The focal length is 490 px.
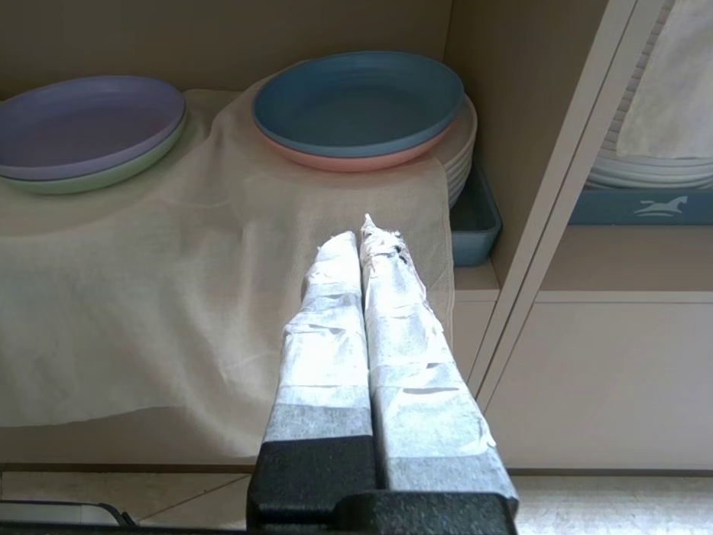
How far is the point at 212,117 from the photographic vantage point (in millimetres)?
490

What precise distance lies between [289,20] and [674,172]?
0.45m

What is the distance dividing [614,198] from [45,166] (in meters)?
0.51

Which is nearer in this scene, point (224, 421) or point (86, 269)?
point (86, 269)

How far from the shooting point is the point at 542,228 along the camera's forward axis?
393 mm

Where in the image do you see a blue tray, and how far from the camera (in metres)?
[682, 206], 0.510 metres

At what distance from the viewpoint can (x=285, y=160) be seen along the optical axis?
0.43 meters

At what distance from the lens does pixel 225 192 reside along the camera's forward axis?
0.42 metres

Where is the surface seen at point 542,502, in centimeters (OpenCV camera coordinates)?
(25.9, 32.8, 70.1)

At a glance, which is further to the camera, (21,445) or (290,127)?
(21,445)

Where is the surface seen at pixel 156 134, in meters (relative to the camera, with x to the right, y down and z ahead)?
(-0.188, -0.125, 0.448)

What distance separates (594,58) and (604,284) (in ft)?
0.76

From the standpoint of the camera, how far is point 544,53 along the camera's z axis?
35.2 centimetres

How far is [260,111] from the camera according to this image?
45.7 centimetres

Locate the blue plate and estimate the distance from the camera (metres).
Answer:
(359, 102), 0.509 metres

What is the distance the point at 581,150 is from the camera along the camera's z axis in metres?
0.34

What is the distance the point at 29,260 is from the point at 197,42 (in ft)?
1.21

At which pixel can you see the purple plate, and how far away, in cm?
(76, 123), 48.0 cm

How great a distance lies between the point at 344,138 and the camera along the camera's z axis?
17.88 inches

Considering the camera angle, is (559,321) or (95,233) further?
(559,321)
